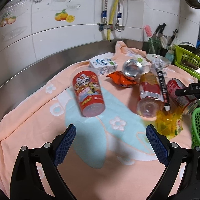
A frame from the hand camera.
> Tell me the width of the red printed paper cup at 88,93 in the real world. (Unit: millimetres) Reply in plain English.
For the red printed paper cup at 88,93, the width is 61 millimetres.
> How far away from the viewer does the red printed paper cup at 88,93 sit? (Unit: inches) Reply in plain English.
The camera sees the red printed paper cup at 88,93 at a depth of 8 inches.
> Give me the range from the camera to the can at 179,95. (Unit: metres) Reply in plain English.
The can at 179,95 appears at a camera distance of 0.21 metres.
